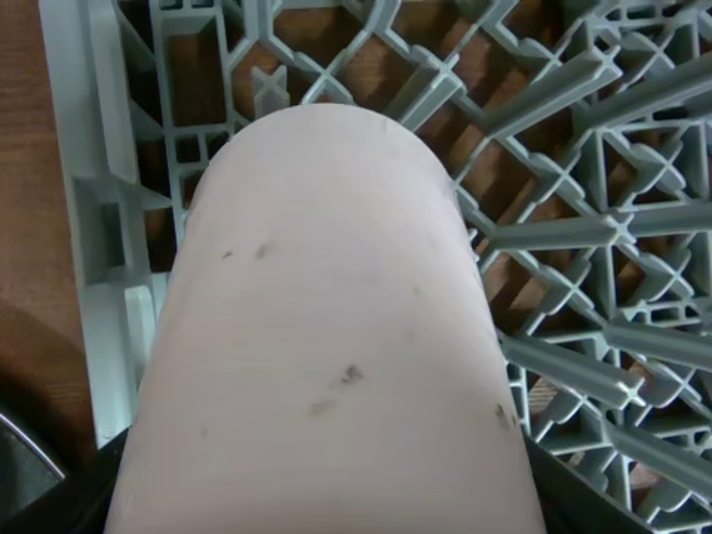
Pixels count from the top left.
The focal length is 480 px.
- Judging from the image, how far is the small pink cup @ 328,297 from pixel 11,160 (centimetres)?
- 21.6 cm
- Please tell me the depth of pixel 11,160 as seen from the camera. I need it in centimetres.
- 21.4 cm
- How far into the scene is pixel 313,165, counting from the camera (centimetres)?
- 9.9 cm
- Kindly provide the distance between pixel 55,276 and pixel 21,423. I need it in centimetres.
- 6.7 cm
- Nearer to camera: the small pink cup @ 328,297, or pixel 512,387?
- the small pink cup @ 328,297
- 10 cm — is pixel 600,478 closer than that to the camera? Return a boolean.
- true
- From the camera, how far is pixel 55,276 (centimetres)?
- 21.8 cm
